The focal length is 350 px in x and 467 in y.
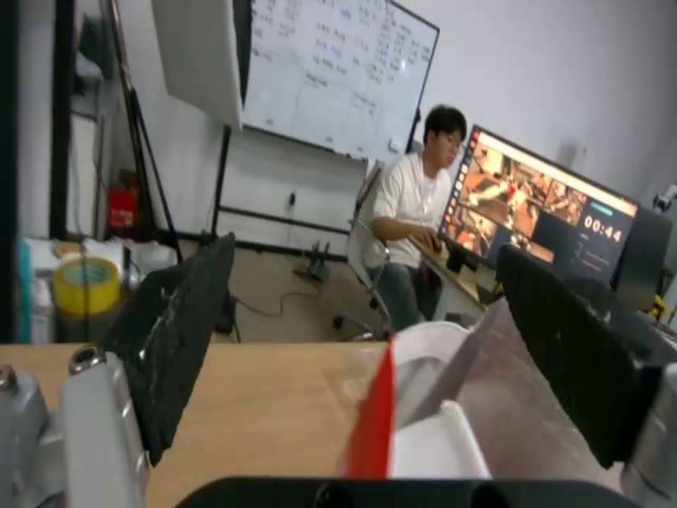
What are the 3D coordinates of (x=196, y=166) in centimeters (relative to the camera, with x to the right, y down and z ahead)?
(-104.1, -50.6, 255.2)

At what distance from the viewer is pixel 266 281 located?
268.6 centimetres

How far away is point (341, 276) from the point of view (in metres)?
3.255

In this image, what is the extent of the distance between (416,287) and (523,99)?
8.131 feet

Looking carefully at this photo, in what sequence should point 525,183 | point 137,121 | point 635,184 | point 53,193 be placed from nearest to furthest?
point 53,193 < point 525,183 < point 137,121 < point 635,184

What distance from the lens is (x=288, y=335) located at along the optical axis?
88.41 inches

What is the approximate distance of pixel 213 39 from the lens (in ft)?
4.464

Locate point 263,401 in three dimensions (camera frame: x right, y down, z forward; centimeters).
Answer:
(-12.7, 18.8, 59.6)

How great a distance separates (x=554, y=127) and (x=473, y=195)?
10.633ft

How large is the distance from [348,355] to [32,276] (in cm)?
70.7

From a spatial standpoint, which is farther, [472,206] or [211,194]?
[211,194]

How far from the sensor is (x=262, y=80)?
2.411 meters

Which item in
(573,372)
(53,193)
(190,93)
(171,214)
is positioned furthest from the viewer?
(171,214)

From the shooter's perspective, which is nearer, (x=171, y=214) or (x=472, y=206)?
(x=472, y=206)

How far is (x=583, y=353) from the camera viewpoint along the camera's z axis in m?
0.090

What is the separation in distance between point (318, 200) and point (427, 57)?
130.9cm

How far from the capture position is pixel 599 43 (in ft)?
11.945

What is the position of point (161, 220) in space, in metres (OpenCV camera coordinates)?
(-1.279, -0.200, 2.511)

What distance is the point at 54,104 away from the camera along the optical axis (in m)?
0.955

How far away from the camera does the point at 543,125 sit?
12.201ft

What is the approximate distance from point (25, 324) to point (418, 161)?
1.820 metres

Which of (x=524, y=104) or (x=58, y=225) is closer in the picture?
(x=58, y=225)

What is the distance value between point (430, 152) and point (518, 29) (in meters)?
2.040
